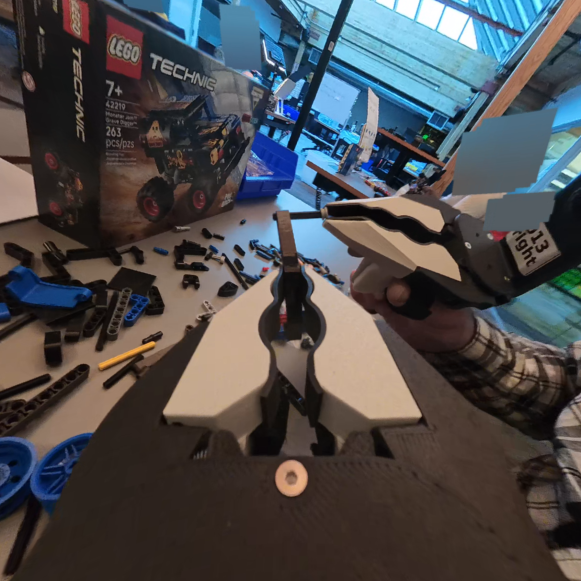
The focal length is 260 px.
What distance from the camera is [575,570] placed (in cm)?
14.7

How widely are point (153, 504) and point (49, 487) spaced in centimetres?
12.3

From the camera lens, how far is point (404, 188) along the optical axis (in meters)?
2.289

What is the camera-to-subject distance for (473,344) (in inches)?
10.82

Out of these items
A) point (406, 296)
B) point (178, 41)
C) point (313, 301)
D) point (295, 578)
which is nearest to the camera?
point (295, 578)

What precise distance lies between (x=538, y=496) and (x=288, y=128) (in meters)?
3.866

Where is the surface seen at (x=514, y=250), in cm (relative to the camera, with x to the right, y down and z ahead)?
(17.5, -3.1, 20.2)

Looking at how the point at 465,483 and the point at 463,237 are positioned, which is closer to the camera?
the point at 465,483

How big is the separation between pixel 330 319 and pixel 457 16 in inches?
307.63

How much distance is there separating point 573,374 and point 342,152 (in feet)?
17.852

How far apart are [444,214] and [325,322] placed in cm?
17.3

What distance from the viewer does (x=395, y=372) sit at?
74 mm

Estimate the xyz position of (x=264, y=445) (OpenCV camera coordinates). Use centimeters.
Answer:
(-1.8, 11.2, 18.5)

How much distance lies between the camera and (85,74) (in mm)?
191

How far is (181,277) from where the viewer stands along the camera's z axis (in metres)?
0.291

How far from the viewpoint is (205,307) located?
0.270 meters

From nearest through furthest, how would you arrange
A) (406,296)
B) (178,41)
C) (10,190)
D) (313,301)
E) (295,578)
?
(295,578)
(313,301)
(406,296)
(178,41)
(10,190)

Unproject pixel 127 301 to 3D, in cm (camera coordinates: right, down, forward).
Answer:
(-14.1, 1.1, 22.7)

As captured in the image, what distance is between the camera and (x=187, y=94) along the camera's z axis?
26.3cm

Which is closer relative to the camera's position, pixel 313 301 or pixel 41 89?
pixel 313 301

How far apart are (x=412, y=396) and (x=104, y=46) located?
276mm

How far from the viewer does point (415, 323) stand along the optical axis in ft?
0.784

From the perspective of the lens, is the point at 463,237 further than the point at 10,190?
No
